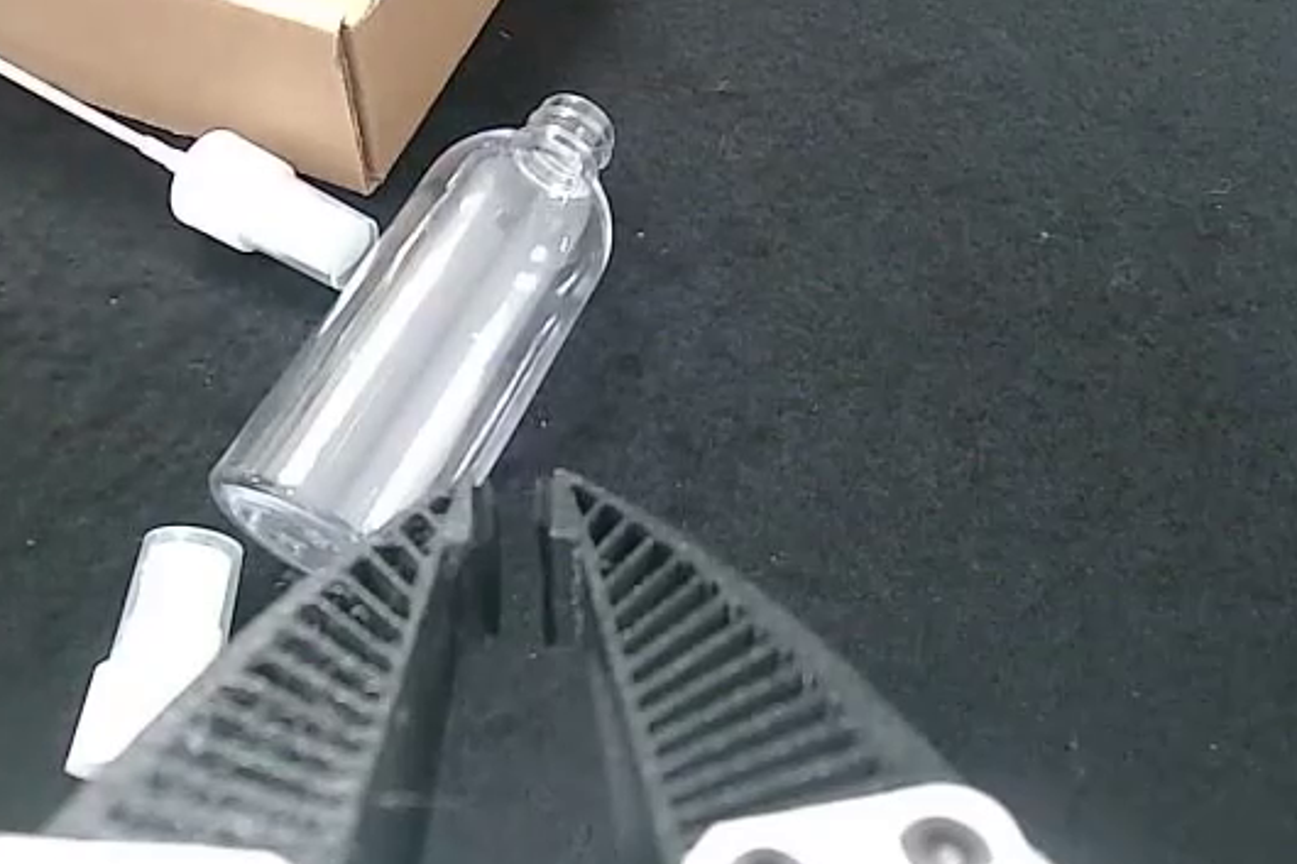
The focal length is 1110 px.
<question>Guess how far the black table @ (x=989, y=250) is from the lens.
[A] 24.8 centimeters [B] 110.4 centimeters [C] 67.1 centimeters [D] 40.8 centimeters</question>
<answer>[A]</answer>
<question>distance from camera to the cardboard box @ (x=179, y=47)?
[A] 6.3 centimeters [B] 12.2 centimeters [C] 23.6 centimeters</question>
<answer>[C]</answer>
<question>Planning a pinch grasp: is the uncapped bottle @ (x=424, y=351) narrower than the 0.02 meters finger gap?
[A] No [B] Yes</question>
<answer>[A]</answer>
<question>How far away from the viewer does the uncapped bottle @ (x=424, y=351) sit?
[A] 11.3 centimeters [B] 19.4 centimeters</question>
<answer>[B]</answer>
